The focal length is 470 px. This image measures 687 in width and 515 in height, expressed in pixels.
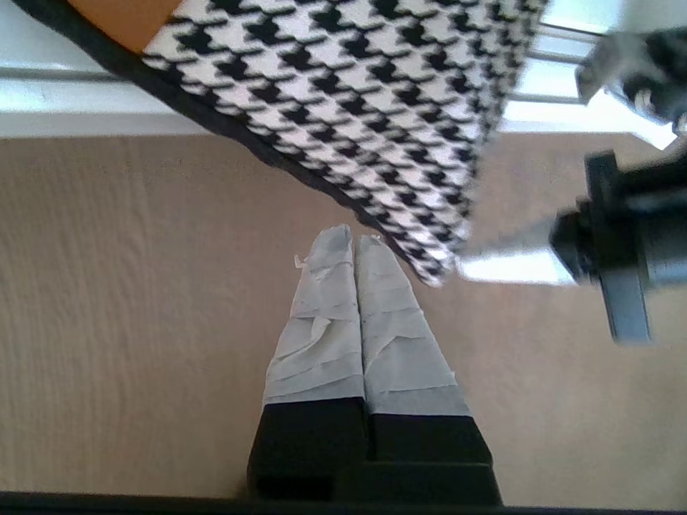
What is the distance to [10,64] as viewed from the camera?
0.764ft

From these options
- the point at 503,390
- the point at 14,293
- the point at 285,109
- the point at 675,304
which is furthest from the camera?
the point at 675,304

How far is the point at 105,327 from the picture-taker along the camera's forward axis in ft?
1.158

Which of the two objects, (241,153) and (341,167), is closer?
(341,167)

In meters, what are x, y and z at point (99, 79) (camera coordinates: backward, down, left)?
(-0.261, -0.104, 0.143)

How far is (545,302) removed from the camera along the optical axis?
713 mm

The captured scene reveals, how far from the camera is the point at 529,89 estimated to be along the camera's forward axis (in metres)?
0.483

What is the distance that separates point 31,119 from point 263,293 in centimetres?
23.6

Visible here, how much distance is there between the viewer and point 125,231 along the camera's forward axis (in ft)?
1.140

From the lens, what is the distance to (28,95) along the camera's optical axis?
0.242 meters

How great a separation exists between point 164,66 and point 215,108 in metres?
0.029

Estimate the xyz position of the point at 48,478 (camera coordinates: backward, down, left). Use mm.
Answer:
(-350, 178, 238)

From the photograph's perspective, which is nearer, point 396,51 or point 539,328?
point 396,51

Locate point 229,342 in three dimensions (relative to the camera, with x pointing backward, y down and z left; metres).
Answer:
(-0.421, 0.079, 0.106)

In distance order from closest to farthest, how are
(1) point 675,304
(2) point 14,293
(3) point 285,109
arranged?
(3) point 285,109, (2) point 14,293, (1) point 675,304

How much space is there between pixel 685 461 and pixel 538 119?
3.872 feet

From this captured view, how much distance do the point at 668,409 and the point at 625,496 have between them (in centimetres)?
21.9

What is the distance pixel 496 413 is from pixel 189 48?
66.7 centimetres

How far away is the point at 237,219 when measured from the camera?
0.400 meters

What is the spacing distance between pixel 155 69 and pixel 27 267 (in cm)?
20.7

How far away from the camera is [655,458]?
113.3cm

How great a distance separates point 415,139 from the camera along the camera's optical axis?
258 mm
